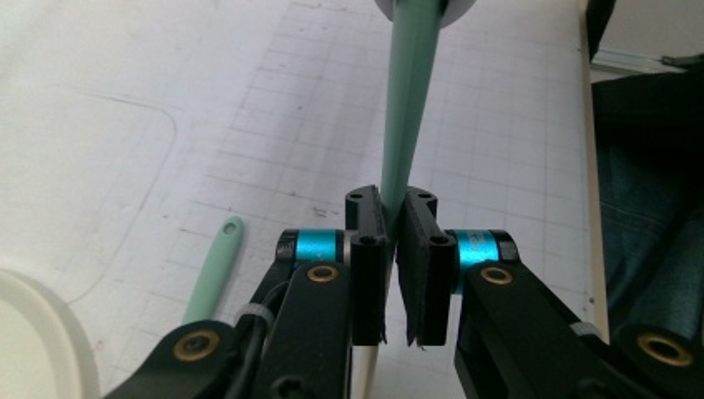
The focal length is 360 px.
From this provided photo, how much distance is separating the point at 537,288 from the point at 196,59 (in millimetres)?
293

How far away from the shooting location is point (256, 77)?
0.891 ft

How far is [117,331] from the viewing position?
0.192 metres

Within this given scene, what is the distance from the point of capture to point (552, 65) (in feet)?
0.903

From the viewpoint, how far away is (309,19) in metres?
0.300

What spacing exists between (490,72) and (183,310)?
26.4cm

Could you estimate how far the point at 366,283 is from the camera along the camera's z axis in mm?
78

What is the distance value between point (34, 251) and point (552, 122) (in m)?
0.343

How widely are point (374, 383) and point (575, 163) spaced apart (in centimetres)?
18.7

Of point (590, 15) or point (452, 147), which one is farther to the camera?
point (590, 15)

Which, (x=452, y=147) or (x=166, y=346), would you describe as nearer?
(x=166, y=346)

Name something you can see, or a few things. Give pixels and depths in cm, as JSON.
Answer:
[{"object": "mat", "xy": [143, 236], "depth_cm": 21.6}, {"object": "handle", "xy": [405, 125], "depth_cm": 8.3}]

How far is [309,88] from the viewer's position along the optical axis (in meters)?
0.265

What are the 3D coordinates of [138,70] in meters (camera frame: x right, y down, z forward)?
(-0.164, -0.098, 0.276)

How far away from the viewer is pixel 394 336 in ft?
0.622

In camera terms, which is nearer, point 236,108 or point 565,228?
point 565,228

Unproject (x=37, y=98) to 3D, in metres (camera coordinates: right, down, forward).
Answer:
(-0.233, -0.073, 0.265)

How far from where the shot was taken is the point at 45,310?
18.8 centimetres
